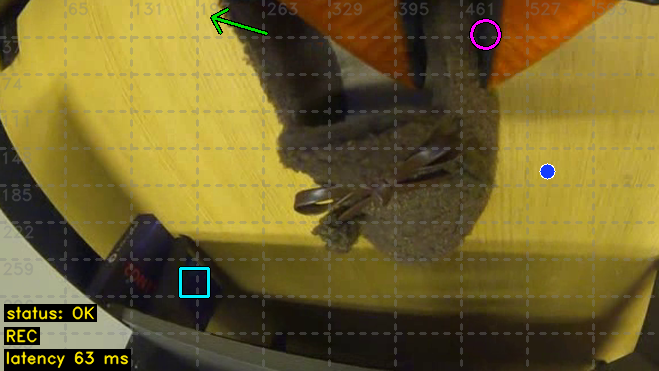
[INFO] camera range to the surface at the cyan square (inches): 16
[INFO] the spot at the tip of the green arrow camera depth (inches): 7
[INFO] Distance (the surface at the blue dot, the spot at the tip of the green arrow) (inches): 9
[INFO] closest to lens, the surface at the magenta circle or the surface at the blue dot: surface at the magenta circle
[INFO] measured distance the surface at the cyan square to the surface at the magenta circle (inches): 16
